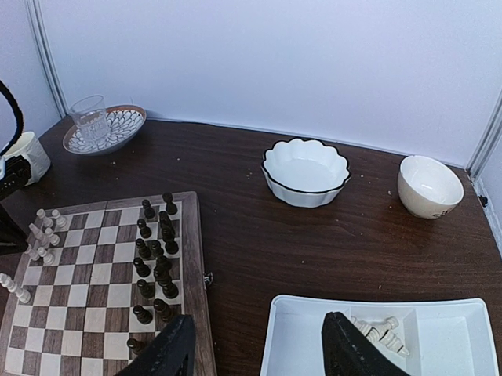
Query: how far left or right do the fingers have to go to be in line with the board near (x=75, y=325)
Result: Left 20.4 cm.
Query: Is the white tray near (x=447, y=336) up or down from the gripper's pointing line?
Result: Down.
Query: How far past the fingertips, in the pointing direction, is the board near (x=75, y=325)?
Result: 7.9 cm.
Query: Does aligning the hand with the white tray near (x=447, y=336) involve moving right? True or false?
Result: True.
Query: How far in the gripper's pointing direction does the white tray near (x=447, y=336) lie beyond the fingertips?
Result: 7.6 cm.
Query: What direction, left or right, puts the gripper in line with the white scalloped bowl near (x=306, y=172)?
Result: Right.
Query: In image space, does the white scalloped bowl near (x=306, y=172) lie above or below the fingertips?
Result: Above.
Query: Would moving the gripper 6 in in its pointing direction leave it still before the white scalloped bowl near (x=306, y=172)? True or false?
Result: True.
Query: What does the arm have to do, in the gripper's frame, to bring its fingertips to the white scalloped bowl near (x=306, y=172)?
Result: Right 8.4 cm, down 7.1 cm and forward 35.6 cm.
